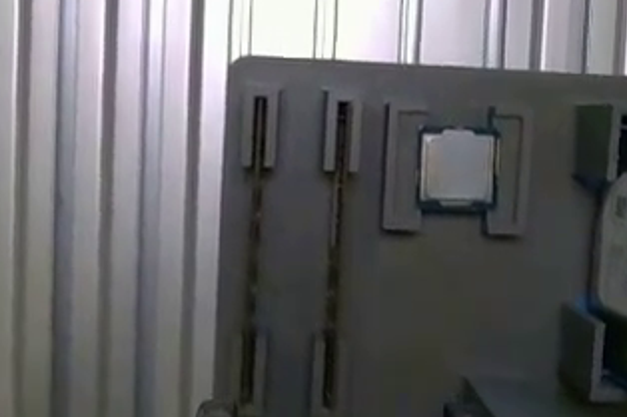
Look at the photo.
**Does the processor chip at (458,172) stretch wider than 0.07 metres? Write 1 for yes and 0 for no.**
0

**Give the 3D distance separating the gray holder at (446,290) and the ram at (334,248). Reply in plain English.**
They're about 0.056 metres apart.

